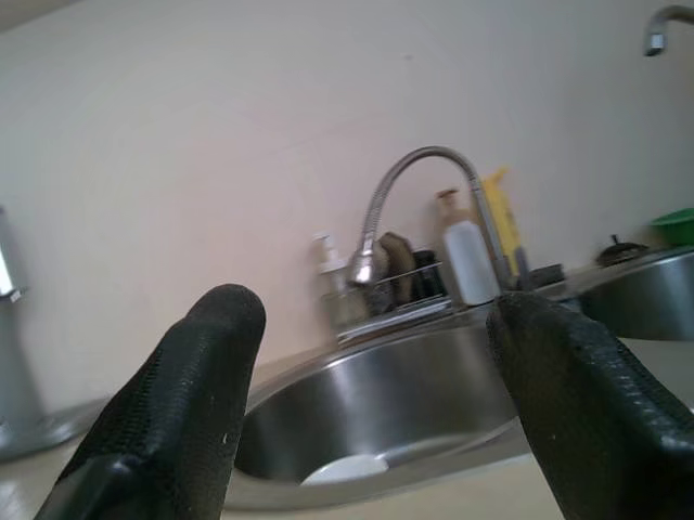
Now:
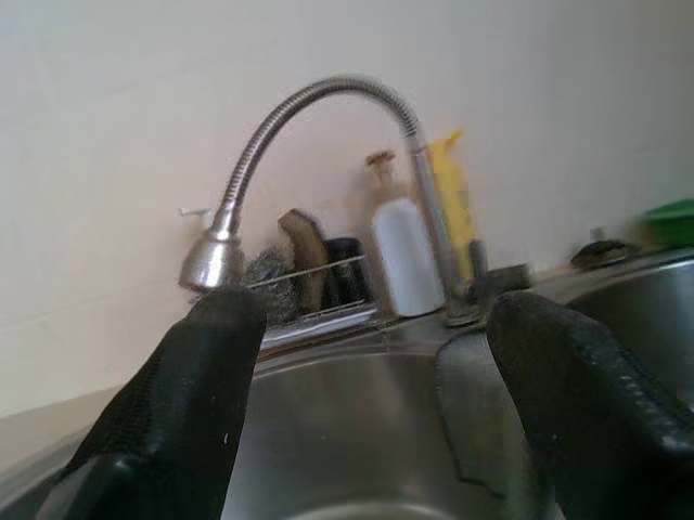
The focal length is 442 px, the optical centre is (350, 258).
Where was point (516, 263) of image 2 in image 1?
[553, 264]
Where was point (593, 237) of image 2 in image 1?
[612, 241]
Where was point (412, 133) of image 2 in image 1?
[472, 178]
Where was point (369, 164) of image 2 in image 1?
[439, 197]
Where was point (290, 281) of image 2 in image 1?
[389, 282]
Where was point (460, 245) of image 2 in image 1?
[509, 252]
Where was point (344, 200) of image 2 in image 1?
[421, 224]
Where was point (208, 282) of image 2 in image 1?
[362, 279]
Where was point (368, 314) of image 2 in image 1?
[444, 304]
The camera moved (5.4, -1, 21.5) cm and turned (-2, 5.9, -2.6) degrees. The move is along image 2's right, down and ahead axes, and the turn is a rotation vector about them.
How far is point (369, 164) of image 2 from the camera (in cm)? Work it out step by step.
In image 1: (439, 197)
Lens distortion: small
With the camera's turn undone = (439, 197) rotated by (2, -5.9, 2.6) degrees = (396, 185)
Disparity in x = 396 − 369 = 27 px
Pixels from centre = 396 − 350 = 46 px
Depth = (focal length × move right − pixels from centre × move ahead) / disparity = (442 × 5.4 − 46 × 21.5) / 27 = (2386.8 − 989) / 27 = 1397.8 / 27 = 51.8 cm
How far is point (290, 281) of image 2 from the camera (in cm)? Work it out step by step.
In image 1: (389, 282)
Lens distortion: small
With the camera's turn undone = (389, 282) rotated by (2, -5.9, 2.6) degrees = (343, 267)
Disparity in x = 343 − 290 = 53 px
Pixels from centre = 343 − 350 = -7 px
Depth = (focal length × move right − pixels from centre × move ahead) / disparity = (442 × 5.4 − (-7) × 21.5) / 53 = (2386.8 − (-150.5)) / 53 = 2537.3 / 53 = 47.9 cm
